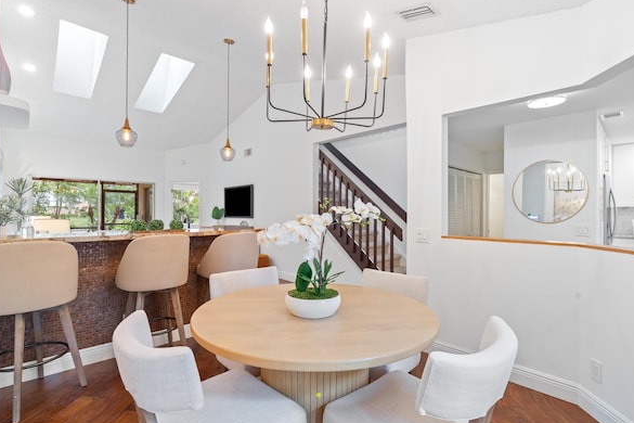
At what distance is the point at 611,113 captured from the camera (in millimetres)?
3704

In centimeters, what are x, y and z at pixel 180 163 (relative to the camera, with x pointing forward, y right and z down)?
(810, -324, -115)

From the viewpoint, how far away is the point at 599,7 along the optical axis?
2083mm

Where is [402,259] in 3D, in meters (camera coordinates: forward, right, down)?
(5.26, 1.32, 0.74)

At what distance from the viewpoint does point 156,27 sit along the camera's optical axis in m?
3.77

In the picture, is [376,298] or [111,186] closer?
[376,298]

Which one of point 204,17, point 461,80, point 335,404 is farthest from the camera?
point 204,17

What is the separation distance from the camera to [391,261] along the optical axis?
12.9ft

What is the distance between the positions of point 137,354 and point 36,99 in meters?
6.33

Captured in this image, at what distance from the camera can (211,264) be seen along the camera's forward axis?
303cm

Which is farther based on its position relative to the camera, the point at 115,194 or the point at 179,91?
the point at 115,194

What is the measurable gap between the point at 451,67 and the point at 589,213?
241cm

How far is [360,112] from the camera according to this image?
4.58 m

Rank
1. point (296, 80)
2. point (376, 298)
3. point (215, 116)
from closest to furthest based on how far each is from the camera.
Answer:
point (376, 298), point (296, 80), point (215, 116)

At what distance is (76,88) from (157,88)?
1.21 m

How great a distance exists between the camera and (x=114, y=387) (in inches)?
93.3

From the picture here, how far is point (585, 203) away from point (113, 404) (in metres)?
4.72

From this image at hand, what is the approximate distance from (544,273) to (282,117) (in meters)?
4.60

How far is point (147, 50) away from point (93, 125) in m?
2.69

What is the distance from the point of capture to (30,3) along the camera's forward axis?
3.59 metres

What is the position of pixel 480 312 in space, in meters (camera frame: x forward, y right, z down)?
(2.66, 1.28, 0.79)

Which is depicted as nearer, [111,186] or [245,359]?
[245,359]

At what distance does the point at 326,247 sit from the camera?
16.6ft
